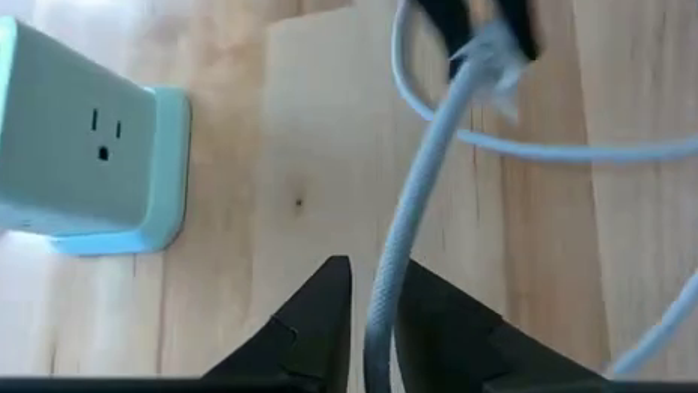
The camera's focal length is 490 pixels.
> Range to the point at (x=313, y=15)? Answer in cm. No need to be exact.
22 centimetres
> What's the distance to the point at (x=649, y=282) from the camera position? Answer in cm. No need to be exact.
16 centimetres
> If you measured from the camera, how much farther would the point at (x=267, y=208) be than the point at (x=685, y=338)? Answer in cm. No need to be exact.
6 centimetres
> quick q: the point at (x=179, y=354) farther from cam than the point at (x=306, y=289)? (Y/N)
Y
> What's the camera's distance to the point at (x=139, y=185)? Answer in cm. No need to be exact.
21 centimetres
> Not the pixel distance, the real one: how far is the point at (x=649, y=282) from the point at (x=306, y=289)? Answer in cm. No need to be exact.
13 centimetres
